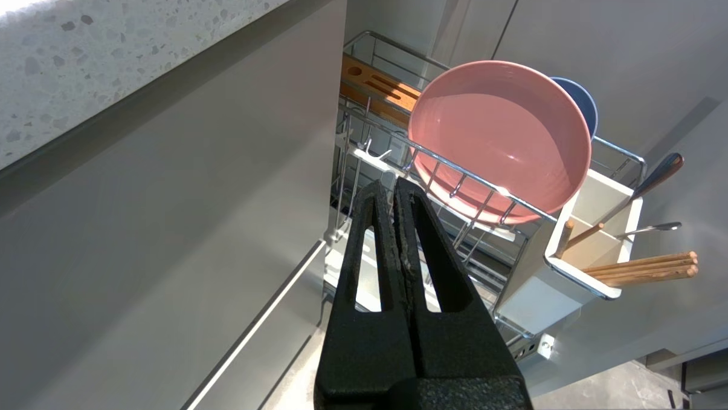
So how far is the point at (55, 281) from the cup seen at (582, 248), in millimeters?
467mm
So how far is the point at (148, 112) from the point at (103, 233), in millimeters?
65mm
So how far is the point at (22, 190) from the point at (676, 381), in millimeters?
1274mm
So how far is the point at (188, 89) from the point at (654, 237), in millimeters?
484mm
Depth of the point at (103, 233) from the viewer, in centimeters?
19.3cm
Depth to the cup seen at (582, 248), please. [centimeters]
44.0cm
